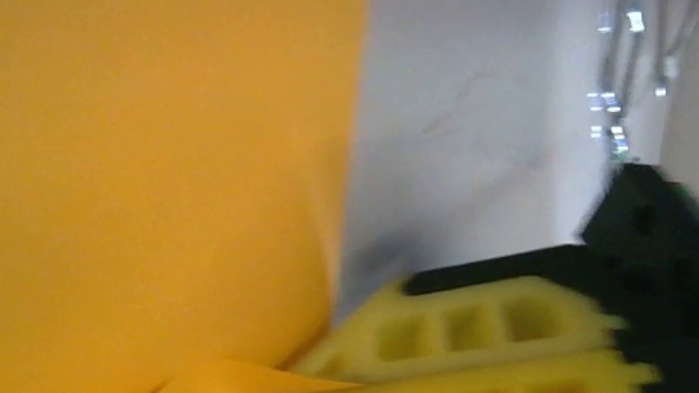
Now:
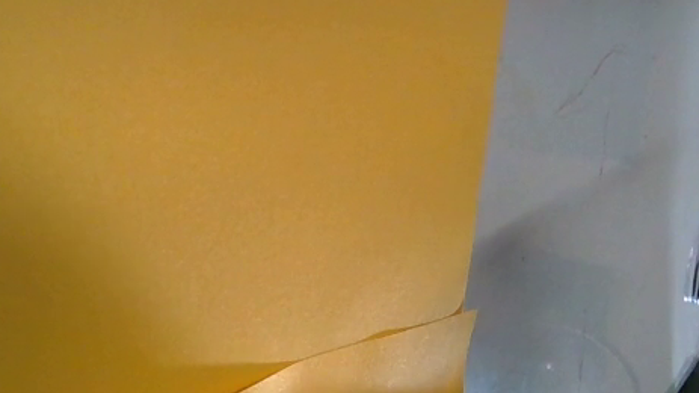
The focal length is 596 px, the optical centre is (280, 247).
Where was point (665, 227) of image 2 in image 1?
[551, 229]
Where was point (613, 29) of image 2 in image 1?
[480, 54]
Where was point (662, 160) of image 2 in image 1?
[542, 169]
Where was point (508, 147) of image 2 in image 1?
[381, 166]
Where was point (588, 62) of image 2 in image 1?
[457, 85]
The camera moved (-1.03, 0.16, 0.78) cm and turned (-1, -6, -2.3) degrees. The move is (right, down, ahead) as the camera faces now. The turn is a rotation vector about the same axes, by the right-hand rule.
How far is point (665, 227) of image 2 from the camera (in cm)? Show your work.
In image 1: (551, 229)
Lens distortion: small
Corrected for the turn = (551, 229) rotated by (1, 6, 2.3) degrees = (631, 230)
Parallax in x = 631 - 665 = -34 px
Pixels from centre = 631 - 280 = 351 px
Depth = (focal length · move right - pixels from centre · move ahead) / parallax = (596 · (-1.03) - 351 · 0.78) / (-34) = (-613.88 - 273.78) / (-34) = -887.66 / (-34) = 26.1 cm
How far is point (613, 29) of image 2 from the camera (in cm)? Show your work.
In image 1: (480, 54)
Lens distortion: small
Corrected for the turn = (480, 54) rotated by (1, 6, 2.3) degrees = (562, 44)
Parallax in x = 562 - 613 = -51 px
Pixels from centre = 562 - 280 = 282 px
Depth = (focal length · move right - pixels from centre · move ahead) / parallax = (596 · (-1.03) - 282 · 0.78) / (-51) = (-613.88 - 219.96) / (-51) = -833.84 / (-51) = 16.3 cm
